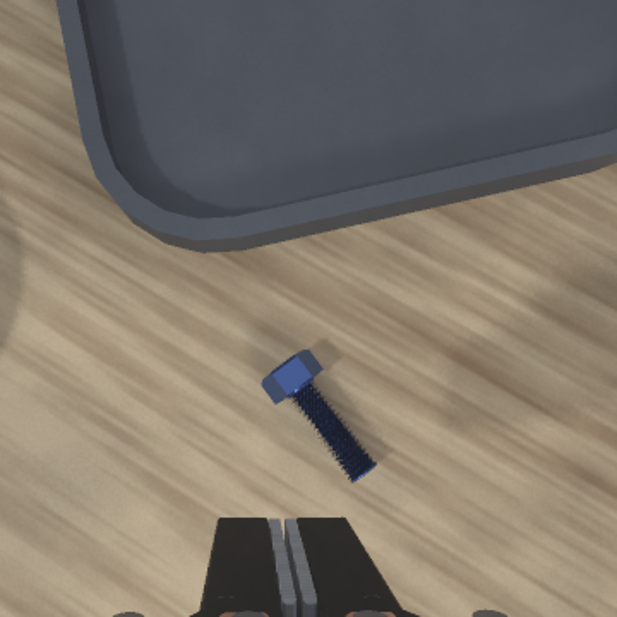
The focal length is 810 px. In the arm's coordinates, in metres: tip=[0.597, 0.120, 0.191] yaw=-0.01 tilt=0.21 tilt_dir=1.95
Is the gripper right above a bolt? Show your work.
Bolt: pixel (317, 410)
Spot straight below the gripper: (287, 518)
Offset right in the picture ~ 0.010 m
Offset up in the picture ~ 0.032 m
Picture right, in the arm's axes = (cos(yaw), sin(yaw)) = (cos(-0.01), sin(-0.01)) = (1.000, -0.010)
Picture up, in the arm's axes = (-sin(yaw), cos(yaw)) = (0.010, 1.000)
Move = offset right * picture right + offset up * picture up = 0.010 * (1.000, -0.010) + 0.032 * (0.010, 1.000) = (0.010, 0.032) m
Goal = tip + move = (0.597, 0.120) + (0.010, 0.032) = (0.607, 0.152) m
Length of the move = sqrt(0.010**2 + 0.032**2) = 0.034 m
Lined up (within 0.02 m)? 0.034 >= 0.02, so no
